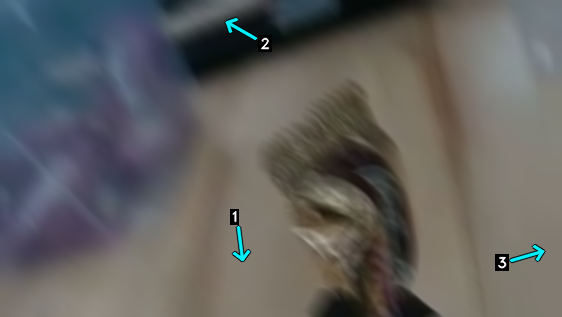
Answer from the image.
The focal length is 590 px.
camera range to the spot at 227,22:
0.529 meters
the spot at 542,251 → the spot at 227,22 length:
0.375 meters
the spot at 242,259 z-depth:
0.289 meters
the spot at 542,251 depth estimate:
0.217 meters
